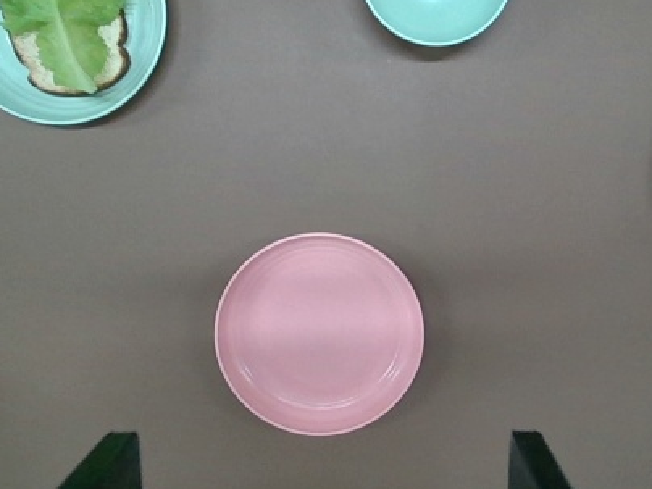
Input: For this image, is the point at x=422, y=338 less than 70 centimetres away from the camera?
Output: Yes.
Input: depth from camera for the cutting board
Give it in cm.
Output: Not visible.
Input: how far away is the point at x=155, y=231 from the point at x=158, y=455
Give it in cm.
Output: 22.8 centimetres.
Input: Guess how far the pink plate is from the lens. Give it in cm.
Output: 62.2 centimetres.
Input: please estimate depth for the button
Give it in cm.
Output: Button not found.
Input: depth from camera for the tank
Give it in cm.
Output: Not in the image.
